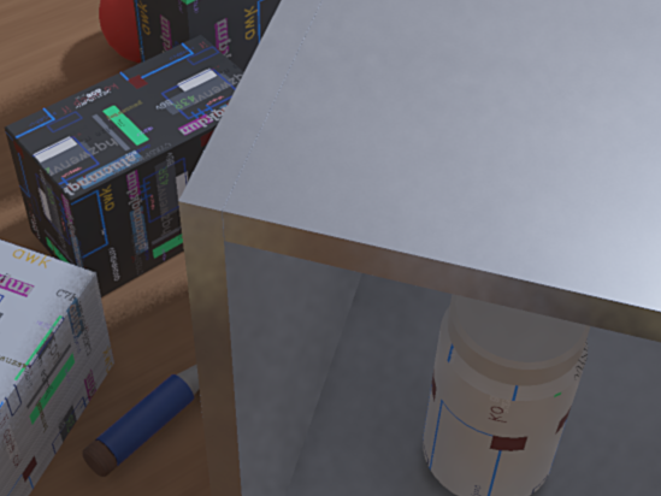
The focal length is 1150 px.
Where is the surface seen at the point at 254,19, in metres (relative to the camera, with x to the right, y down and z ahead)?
(-0.043, -0.130, 0.653)

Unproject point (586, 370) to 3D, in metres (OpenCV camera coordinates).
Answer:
(0.127, 0.061, 0.569)

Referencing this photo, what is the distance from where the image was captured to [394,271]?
0.993 ft

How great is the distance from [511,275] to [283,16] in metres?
0.120

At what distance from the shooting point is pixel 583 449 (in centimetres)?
54.0

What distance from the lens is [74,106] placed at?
586 mm

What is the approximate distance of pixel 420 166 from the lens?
0.316m

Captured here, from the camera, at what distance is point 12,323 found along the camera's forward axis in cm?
50.4

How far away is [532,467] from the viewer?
495 millimetres

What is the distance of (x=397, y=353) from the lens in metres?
0.573

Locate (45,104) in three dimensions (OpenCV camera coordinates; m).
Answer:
(-0.176, -0.089, 0.705)

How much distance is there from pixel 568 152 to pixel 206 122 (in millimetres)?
292

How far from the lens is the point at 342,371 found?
0.566 m

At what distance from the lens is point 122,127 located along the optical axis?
577mm

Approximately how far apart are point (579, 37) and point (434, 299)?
0.852 feet
